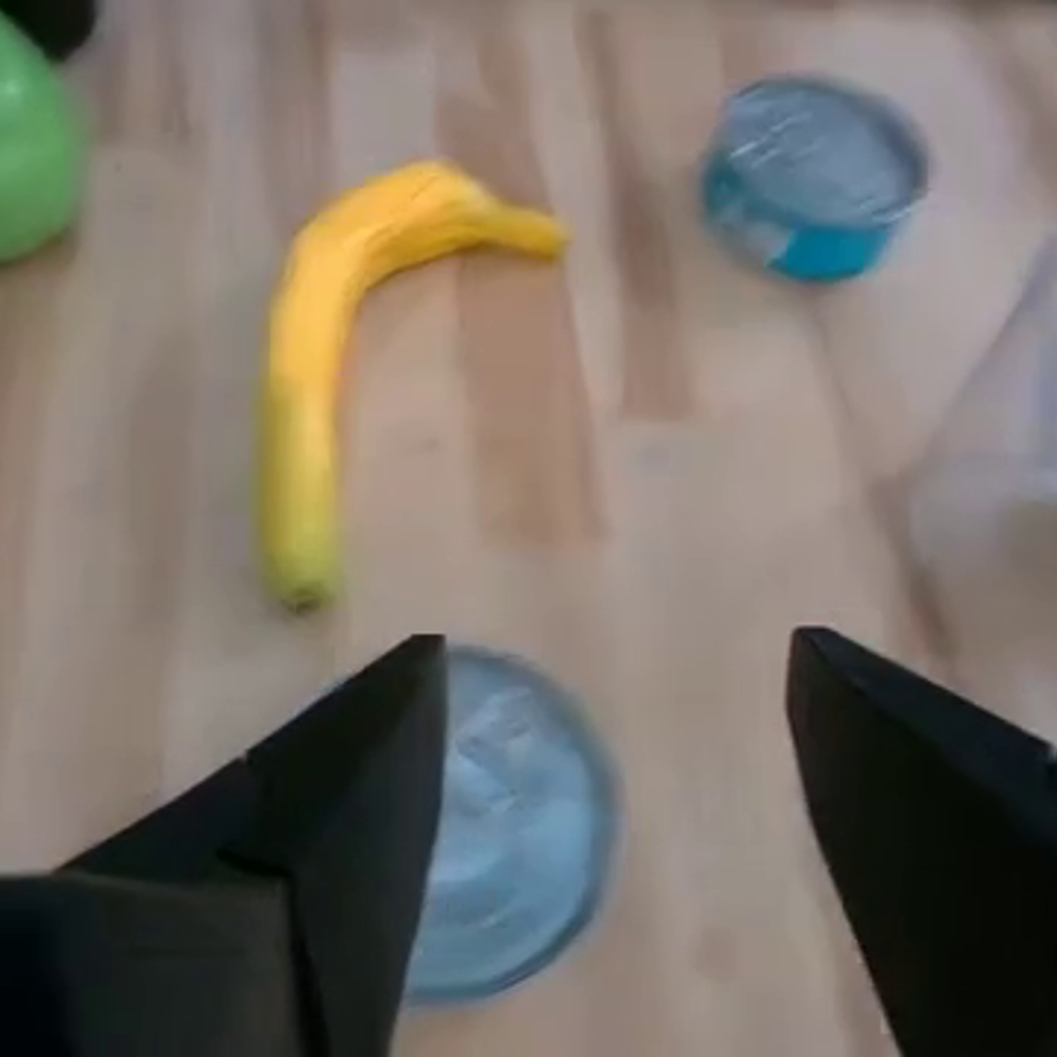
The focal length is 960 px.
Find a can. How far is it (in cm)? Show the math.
Location: (817, 165)
Edge pixels: (712, 146), (907, 211)
Size in pixels = sqrt((907 - 712)**2 + (211 - 146)**2) = 206 px
True size ~ 7.9 cm
Depth = focal length * true size / size in pixels = 960 * 7.9 / 206 = 36.8 cm
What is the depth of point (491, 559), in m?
0.302
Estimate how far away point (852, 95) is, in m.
0.395
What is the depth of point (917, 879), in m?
0.078
